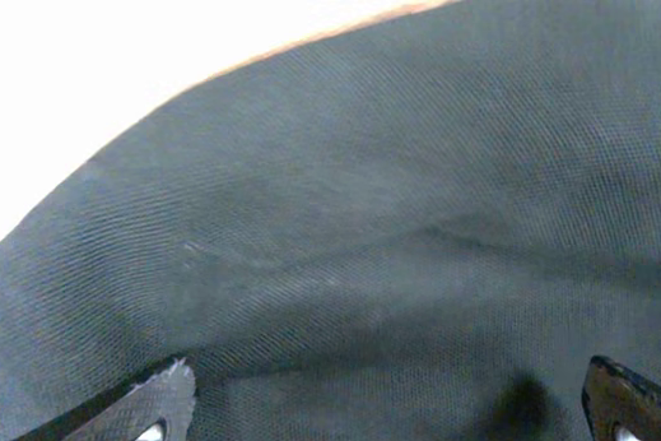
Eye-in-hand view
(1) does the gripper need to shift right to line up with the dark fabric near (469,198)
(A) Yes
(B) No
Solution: (A)
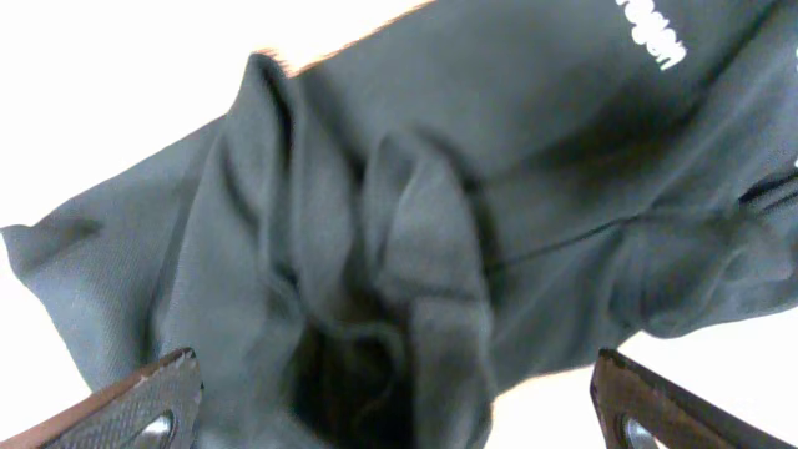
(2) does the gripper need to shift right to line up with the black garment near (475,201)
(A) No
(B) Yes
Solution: (B)
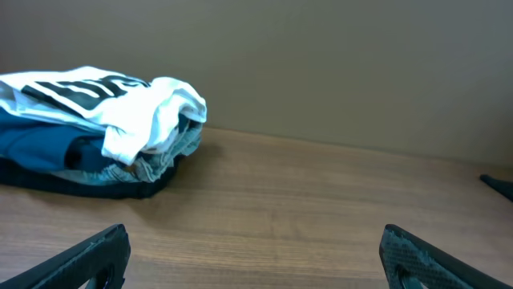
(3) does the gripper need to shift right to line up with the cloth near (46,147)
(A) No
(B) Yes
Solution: (A)
